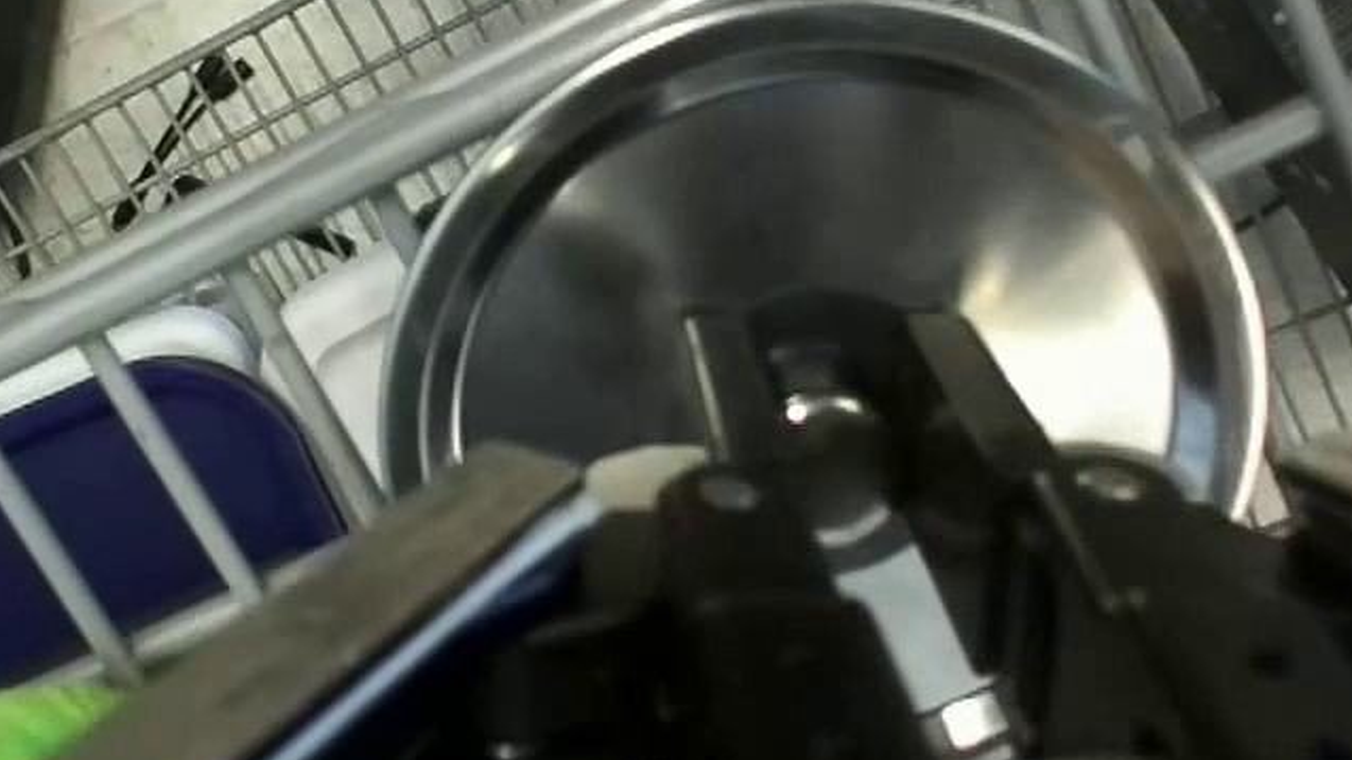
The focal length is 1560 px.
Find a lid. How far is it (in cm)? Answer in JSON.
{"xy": [824, 179], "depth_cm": 17.2}
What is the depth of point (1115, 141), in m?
0.166
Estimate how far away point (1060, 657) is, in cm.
11.6
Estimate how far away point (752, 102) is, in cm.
17.0
